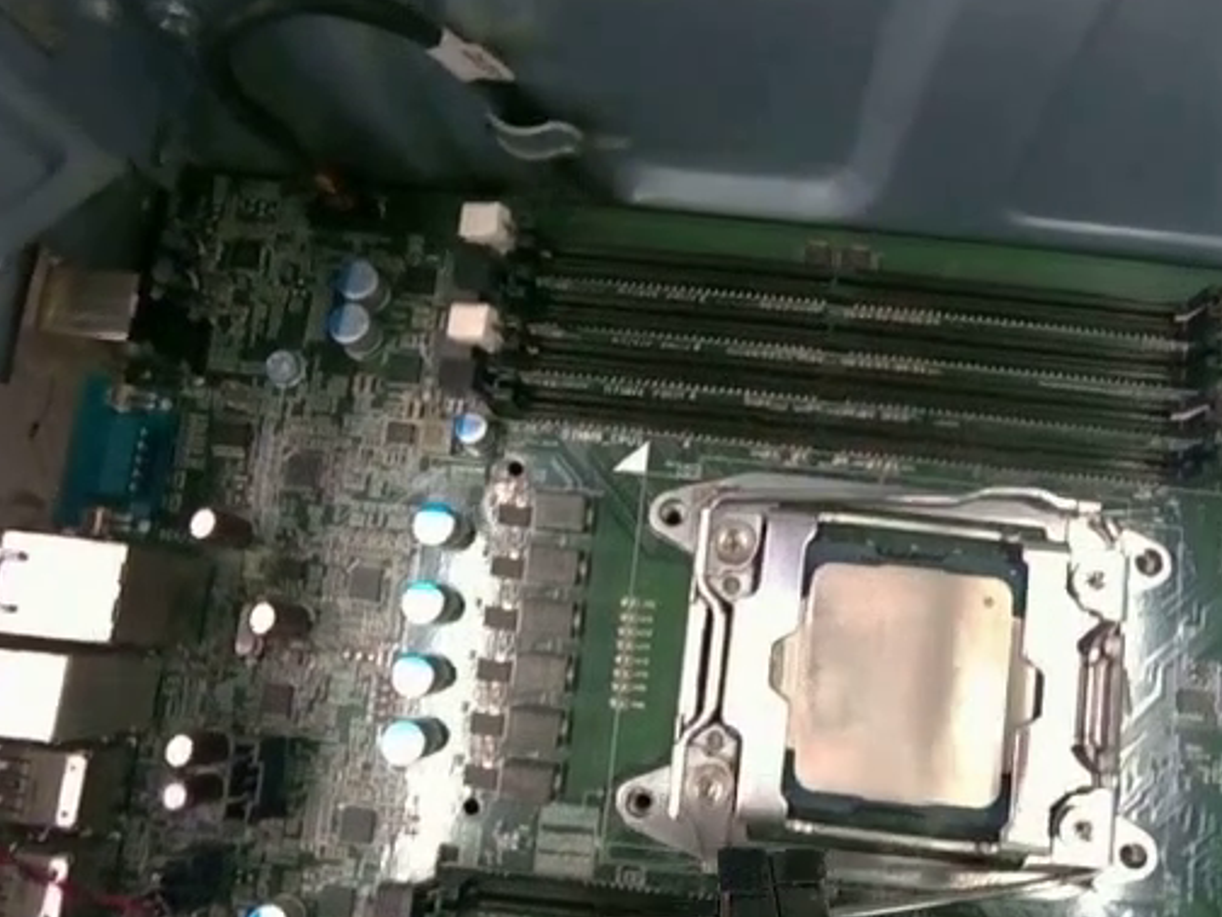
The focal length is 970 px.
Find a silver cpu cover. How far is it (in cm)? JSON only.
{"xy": [903, 687], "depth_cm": 17.8}
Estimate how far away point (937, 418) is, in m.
0.192
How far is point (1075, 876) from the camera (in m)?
0.180
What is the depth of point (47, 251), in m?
0.168
